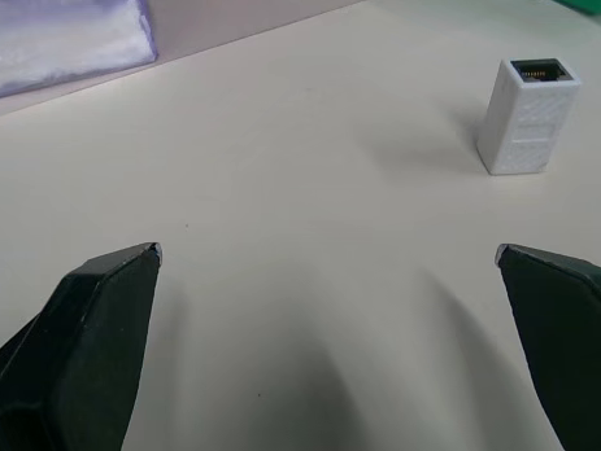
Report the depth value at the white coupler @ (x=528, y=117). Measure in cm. 16.2 centimetres
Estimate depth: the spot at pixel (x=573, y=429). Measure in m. 0.078 metres
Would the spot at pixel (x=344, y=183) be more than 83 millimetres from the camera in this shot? Yes
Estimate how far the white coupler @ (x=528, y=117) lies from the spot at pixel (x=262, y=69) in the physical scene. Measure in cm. 11.1 centimetres
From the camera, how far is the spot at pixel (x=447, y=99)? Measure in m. 0.202 metres
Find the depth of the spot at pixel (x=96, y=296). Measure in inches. 2.9 inches
